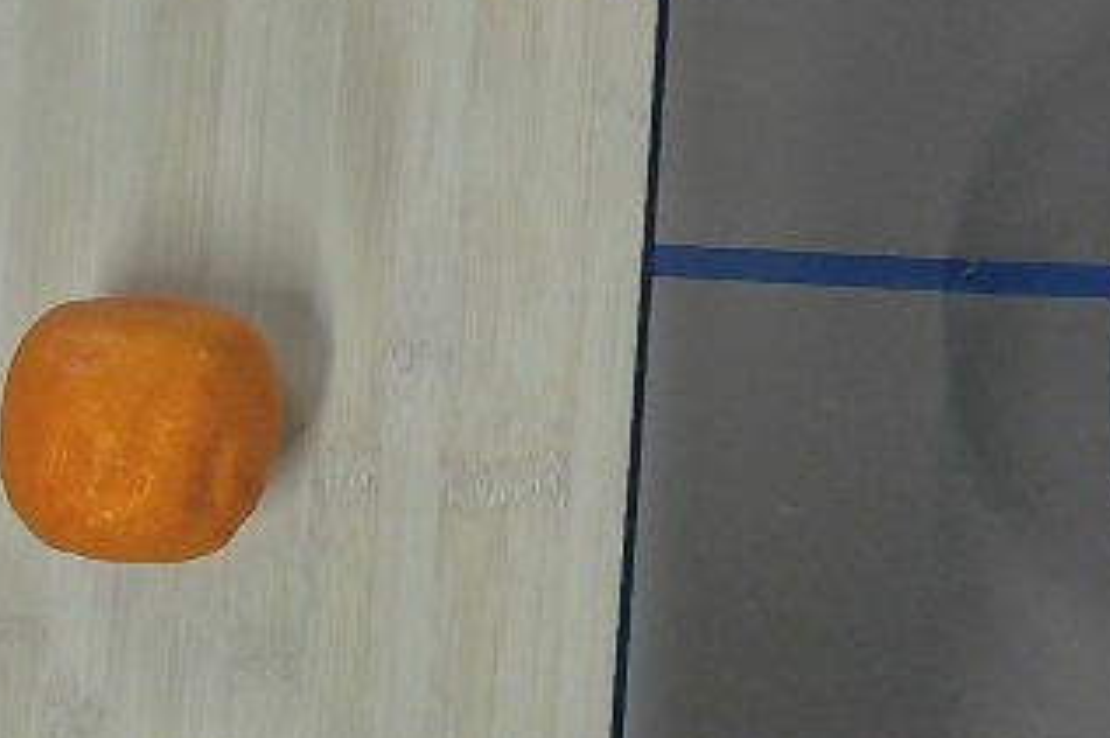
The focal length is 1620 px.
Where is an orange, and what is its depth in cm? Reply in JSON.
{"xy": [141, 410], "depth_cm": 41.9}
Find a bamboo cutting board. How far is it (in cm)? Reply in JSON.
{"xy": [369, 141], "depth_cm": 48.6}
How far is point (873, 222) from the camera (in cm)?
49.1
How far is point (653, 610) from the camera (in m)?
0.496
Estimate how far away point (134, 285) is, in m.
0.488
